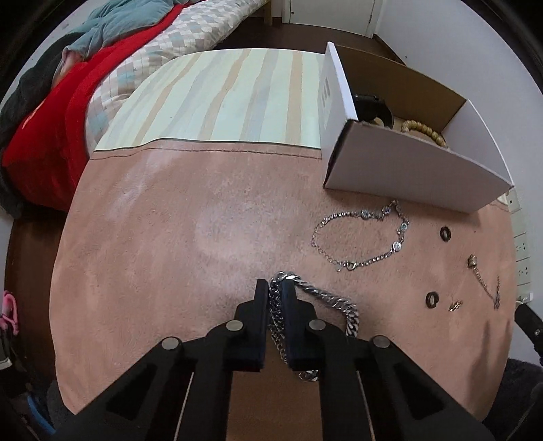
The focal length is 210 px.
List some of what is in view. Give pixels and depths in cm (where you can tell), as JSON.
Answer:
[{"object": "wooden bead bracelet", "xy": [423, 131]}, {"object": "striped cloth", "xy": [230, 98], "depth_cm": 18.3}, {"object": "thin silver bracelet", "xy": [362, 240]}, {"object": "white cardboard box", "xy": [407, 175], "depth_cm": 11.6}, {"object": "black band", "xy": [371, 104]}, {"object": "thick silver curb chain", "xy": [325, 295]}]

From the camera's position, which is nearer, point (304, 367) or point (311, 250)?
point (304, 367)

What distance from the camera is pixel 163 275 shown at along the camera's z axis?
0.417ft

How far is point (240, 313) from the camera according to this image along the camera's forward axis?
9.0 cm

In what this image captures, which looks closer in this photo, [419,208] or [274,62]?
[419,208]

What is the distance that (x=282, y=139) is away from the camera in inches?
6.45

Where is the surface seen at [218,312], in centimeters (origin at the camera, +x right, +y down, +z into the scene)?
(-3.5, 5.2, 12.1)

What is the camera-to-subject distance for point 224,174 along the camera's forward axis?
0.152 m

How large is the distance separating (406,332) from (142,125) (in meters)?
0.313

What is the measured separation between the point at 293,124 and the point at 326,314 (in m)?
0.157

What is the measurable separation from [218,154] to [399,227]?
0.156 m

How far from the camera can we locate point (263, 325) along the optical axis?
0.265ft

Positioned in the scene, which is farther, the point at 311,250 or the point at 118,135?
the point at 118,135

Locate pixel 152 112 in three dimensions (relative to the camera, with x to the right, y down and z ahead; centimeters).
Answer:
(-13.8, -13.5, 18.0)

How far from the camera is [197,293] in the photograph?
0.124m

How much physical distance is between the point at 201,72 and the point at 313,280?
281 millimetres

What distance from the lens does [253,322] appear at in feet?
0.273

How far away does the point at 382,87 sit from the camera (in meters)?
0.151
